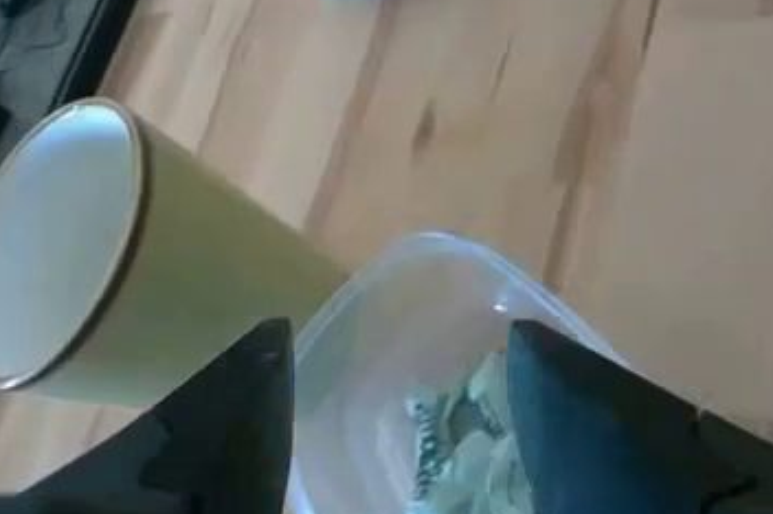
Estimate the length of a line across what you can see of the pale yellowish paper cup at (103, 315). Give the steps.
Actual span ≈ 8.2 cm
Edges: (46, 394), (210, 171)
Span in the image = sqrt((210 - 46)^2 + (394 - 171)^2) = 277 px
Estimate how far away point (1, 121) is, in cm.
253.7
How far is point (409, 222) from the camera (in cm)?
28.5
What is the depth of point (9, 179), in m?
0.243
